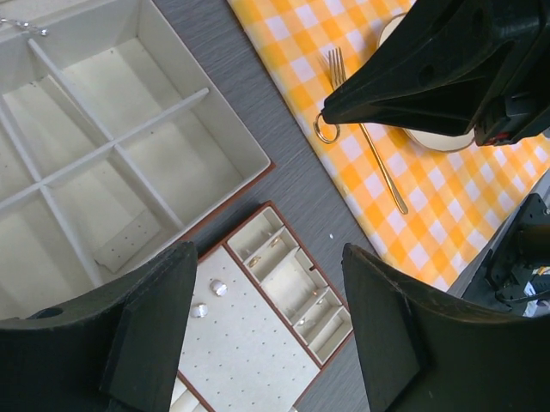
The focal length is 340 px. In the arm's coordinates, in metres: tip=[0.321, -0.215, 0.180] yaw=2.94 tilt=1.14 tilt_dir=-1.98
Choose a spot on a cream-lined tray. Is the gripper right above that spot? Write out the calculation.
Cream-lined tray: at (125, 146)
Going straight down, the gripper lands at: (191, 265)
Error right in the image: about -0.062 m
Error up in the image: about 0.088 m
Image right, in the arm's axes = (cos(yaw), sin(yaw)) = (cos(2.94), sin(2.94)) = (-0.980, 0.200)
Image up, in the arm's axes = (-sin(yaw), cos(yaw)) = (-0.200, -0.980)
Move = error right * image right + error up * image up = -0.062 * (-0.980, 0.200) + 0.088 * (-0.200, -0.980) = (0.043, -0.099) m
Target = tip + move = (0.321, -0.215) + (0.043, -0.099) = (0.364, -0.314) m
Distance to move = sqrt(0.043^2 + (-0.099)^2) = 0.108 m
Lined up (within 0.02 m)? 0.108 >= 0.02, so no
